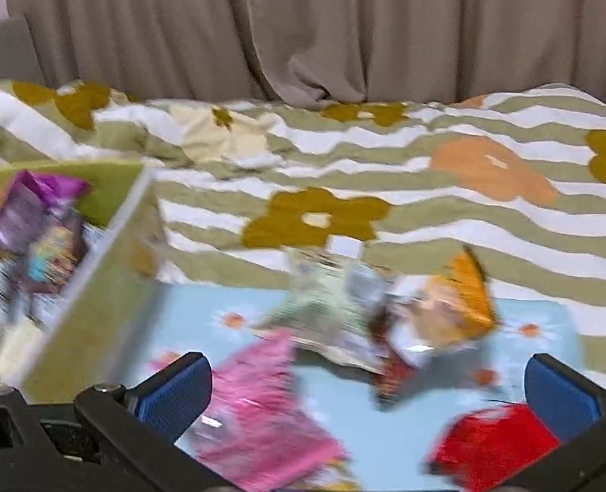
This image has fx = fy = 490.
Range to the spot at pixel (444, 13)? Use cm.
123.3
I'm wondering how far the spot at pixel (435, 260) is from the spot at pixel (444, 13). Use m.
0.858
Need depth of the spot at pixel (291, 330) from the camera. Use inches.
15.8
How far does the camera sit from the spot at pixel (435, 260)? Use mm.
750
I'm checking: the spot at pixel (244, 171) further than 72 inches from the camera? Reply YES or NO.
NO
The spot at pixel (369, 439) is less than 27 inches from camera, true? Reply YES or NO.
YES
